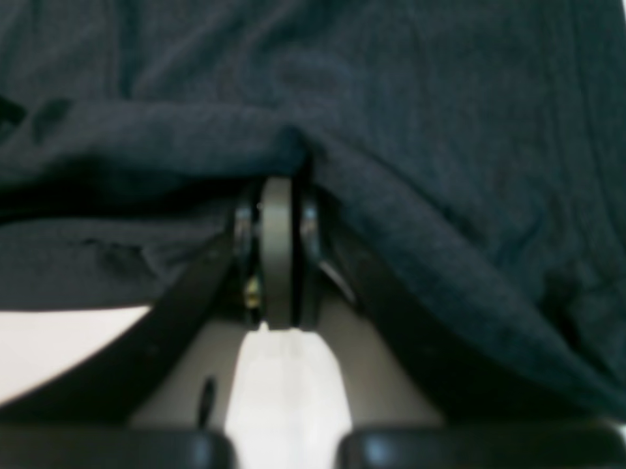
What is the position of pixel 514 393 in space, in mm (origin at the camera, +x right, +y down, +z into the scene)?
(29, 23, 53)

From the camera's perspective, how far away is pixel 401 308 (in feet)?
0.23

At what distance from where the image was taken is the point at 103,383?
0.164 feet

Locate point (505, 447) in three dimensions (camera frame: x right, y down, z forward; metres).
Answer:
(0.021, 0.023, 0.040)

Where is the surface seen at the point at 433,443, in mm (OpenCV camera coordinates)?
(13, 23, 40)

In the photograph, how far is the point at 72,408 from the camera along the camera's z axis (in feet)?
0.15

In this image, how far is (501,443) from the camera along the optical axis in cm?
4.0

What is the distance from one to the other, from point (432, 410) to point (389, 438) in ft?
0.04

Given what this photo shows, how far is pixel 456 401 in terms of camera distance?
0.165 feet

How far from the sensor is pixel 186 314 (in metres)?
0.07

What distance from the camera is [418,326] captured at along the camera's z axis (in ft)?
0.22

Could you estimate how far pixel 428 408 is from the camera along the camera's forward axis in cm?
5.0

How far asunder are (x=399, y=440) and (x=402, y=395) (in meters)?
0.02

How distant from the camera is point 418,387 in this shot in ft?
0.17
